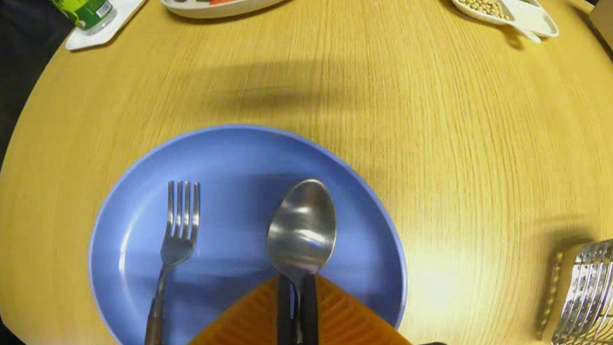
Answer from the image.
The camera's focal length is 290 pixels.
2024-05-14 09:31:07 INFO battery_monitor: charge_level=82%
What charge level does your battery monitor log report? The log reports a charge level of 82%.
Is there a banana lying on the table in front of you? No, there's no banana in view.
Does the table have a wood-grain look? Yes, it does
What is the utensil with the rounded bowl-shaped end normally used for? Scooping and eating food
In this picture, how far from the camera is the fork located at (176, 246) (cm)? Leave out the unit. 17.7
